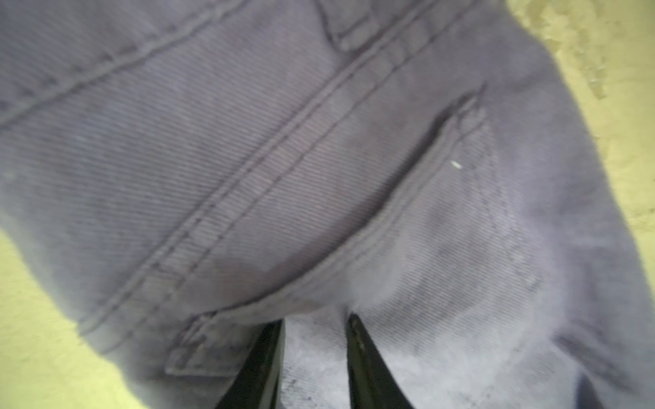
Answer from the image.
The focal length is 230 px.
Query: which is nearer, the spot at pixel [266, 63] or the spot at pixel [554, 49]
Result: the spot at pixel [266, 63]
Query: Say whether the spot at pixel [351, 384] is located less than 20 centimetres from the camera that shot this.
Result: yes
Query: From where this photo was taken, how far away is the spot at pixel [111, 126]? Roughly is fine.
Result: 6 centimetres
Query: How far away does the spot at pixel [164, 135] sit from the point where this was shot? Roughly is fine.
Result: 6 centimetres
